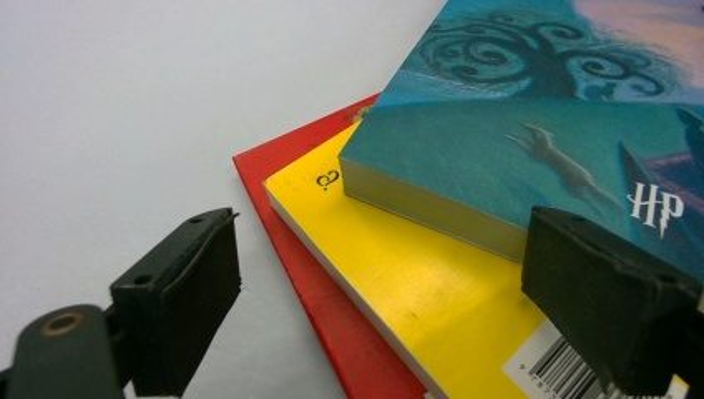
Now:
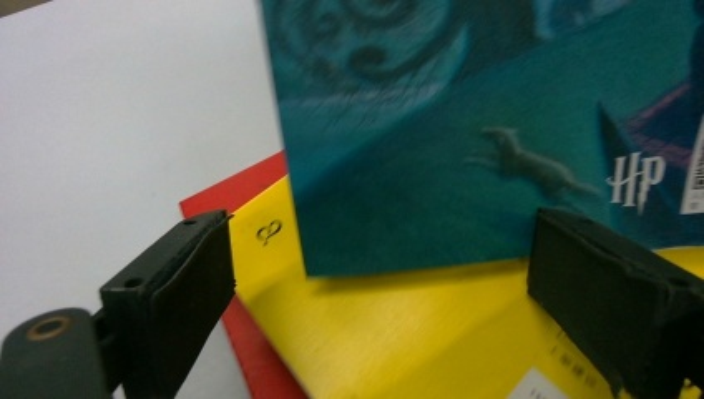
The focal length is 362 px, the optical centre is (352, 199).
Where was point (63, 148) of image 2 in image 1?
[114, 108]
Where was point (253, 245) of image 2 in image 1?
[314, 188]
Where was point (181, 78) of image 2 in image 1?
[223, 49]
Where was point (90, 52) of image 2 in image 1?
[132, 20]
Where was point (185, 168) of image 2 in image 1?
[232, 130]
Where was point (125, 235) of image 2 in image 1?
[179, 186]
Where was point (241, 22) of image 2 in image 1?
out of view
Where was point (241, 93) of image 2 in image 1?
[282, 65]
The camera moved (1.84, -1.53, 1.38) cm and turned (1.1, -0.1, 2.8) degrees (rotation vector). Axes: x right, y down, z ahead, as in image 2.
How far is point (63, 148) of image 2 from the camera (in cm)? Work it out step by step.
Match in image 1: (114, 108)
Lens distortion: small
Without the rotation = (114, 108) rotated by (-1.1, 0.1, -2.8) degrees = (112, 127)
Parallax in x = 112 - 63 = 49 px
Pixels from centre = 112 - 352 = -240 px
Depth = (focal length * move right - pixels from centre * move ahead) / parallax = (362 * 1.84 - (-240) * 1.38) / 49 = (666.08 - (-331.2)) / 49 = 997.28 / 49 = 20.4 cm
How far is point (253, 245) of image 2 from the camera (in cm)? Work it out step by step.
Match in image 1: (314, 188)
Lens distortion: small
Without the rotation = (314, 188) rotated by (-1.1, 0.1, -2.8) degrees = (314, 197)
Parallax in x = 314 - 253 = 61 px
Pixels from centre = 314 - 352 = -38 px
Depth = (focal length * move right - pixels from centre * move ahead) / parallax = (362 * 1.84 - (-38) * 1.38) / 61 = (666.08 - (-52.44)) / 61 = 718.52 / 61 = 11.8 cm
